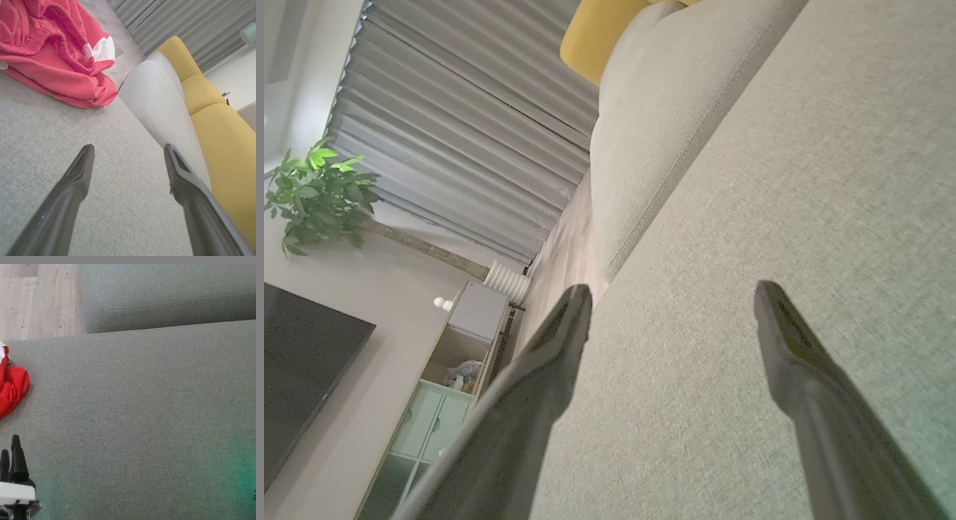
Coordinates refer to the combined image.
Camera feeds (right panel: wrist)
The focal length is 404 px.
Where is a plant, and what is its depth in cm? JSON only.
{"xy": [316, 198], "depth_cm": 268.4}
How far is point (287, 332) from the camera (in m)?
2.20
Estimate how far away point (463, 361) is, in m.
2.78
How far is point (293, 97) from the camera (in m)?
3.05
